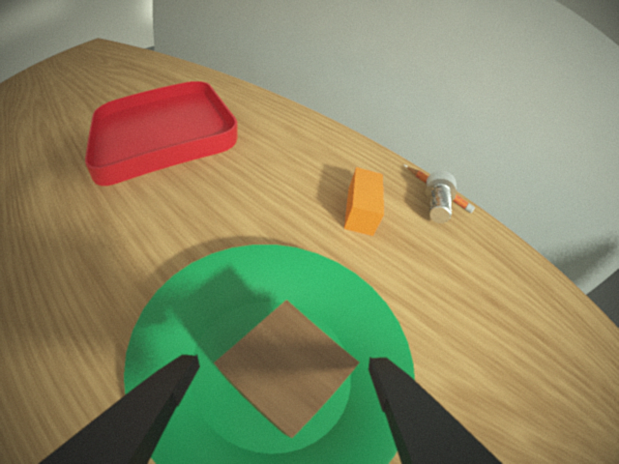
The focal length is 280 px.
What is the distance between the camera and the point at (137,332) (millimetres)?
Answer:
roughly 126mm
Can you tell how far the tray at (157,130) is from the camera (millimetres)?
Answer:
roughly 265mm
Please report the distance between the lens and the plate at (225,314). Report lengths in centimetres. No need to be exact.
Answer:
roughly 16cm
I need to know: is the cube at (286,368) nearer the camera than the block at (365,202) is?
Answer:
yes
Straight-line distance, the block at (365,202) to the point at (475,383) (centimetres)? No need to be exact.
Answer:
roughly 16cm
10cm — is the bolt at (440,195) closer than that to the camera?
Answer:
no
